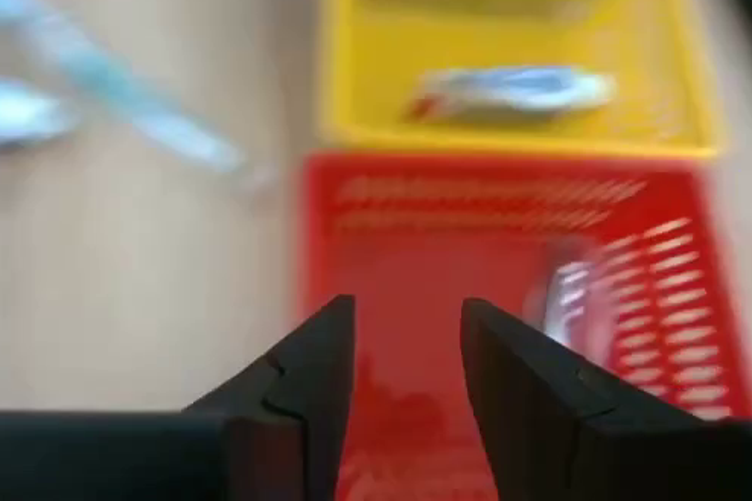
**Question:** The red basket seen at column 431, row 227 is on the left or the right of the end effector?
**Answer:** right

**Question:** How far does the hand need to go straight ahead to be even with the red basket (mm)? Number only.
**Answer:** 106

